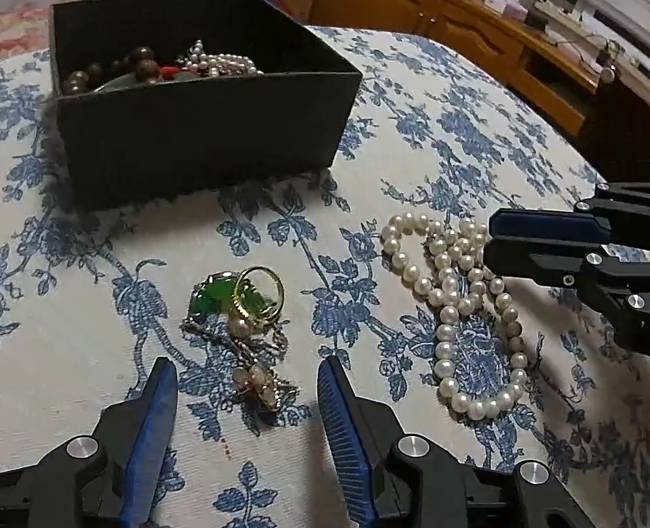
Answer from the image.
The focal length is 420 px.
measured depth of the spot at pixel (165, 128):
140 millimetres.
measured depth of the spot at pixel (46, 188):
153 millimetres.
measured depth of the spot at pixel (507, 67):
1155 millimetres.
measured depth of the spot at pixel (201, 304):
137 millimetres.
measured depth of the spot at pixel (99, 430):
77 millimetres.
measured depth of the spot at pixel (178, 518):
97 millimetres.
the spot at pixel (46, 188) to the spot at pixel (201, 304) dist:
96 millimetres.
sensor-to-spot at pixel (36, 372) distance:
107 millimetres.
